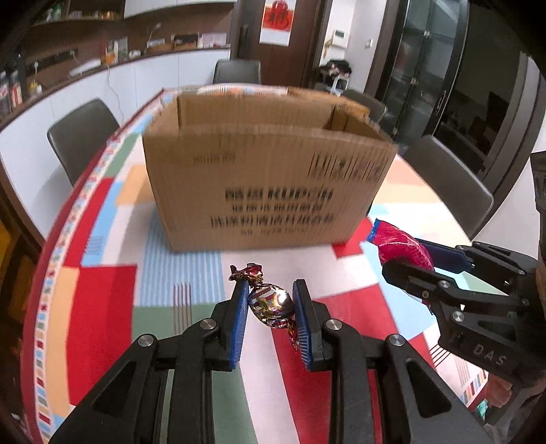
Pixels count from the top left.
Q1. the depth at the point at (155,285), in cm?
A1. 20.6

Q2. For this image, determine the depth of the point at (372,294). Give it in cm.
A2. 23.4

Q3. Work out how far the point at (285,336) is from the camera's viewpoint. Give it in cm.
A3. 19.2

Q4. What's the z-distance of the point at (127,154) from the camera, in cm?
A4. 36.9

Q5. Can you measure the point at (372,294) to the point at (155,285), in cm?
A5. 25.9

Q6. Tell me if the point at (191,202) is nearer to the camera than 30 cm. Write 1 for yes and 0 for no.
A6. 1

